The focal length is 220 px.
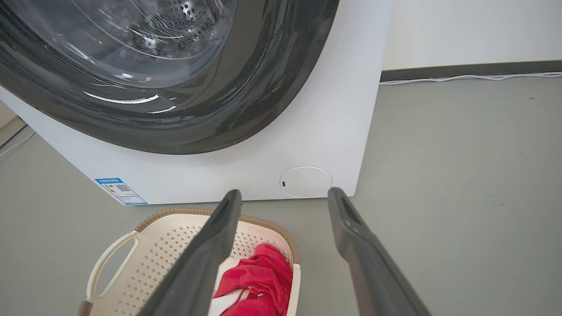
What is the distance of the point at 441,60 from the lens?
67.7cm

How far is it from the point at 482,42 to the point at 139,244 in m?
1.028

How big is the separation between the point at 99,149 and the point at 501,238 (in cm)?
79.6

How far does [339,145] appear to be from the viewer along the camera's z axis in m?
0.363

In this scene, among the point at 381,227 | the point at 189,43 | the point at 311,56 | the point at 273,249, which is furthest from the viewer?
the point at 381,227

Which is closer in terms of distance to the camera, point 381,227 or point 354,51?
point 354,51

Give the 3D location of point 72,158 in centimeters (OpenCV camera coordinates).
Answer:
(-42.4, 0.1, 42.3)

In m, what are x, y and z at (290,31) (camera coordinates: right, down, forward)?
(0.010, -0.119, 0.200)

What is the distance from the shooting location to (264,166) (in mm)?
413

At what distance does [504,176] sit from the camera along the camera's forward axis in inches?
18.94

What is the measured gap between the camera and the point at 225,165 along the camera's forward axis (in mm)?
416

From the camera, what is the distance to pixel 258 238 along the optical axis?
367mm

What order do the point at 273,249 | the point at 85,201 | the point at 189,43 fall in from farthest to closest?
the point at 85,201 > the point at 273,249 > the point at 189,43

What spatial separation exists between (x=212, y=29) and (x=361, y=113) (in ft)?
0.733

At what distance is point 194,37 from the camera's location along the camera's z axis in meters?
0.267

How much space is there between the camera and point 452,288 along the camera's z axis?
362 mm

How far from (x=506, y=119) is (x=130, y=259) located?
3.187 ft

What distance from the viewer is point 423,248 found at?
412 millimetres

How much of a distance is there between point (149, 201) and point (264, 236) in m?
0.360

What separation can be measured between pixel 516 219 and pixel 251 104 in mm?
578

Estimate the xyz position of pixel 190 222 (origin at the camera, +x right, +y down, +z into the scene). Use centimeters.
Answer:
(-16.2, 11.7, 38.7)

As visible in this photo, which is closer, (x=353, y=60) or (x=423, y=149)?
(x=353, y=60)
